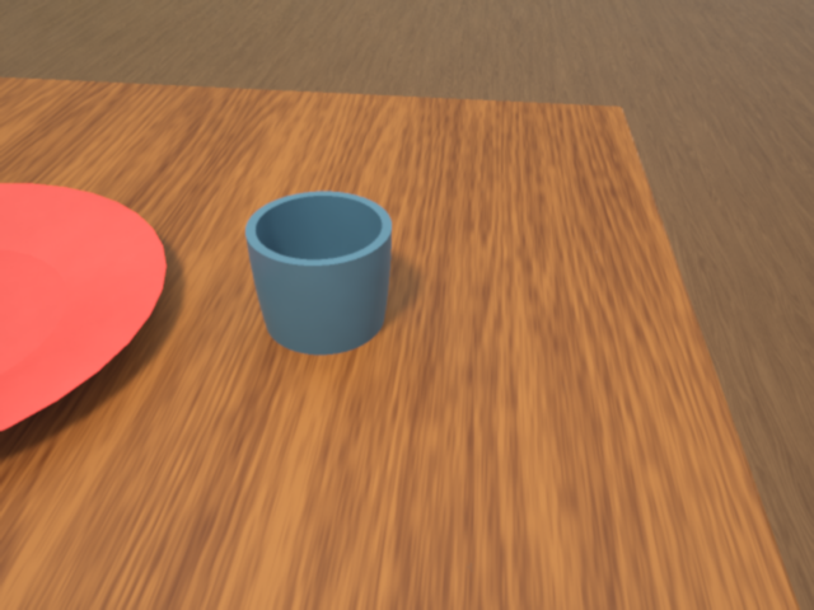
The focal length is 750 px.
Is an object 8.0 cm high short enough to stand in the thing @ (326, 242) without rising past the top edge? No.
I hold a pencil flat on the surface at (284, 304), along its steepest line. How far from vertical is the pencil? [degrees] 4
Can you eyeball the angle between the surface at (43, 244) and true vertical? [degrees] 67
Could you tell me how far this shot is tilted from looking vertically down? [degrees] 54
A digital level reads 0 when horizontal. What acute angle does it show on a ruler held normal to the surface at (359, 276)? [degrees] 2
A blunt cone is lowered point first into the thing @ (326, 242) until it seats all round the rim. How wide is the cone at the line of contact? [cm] 4.8
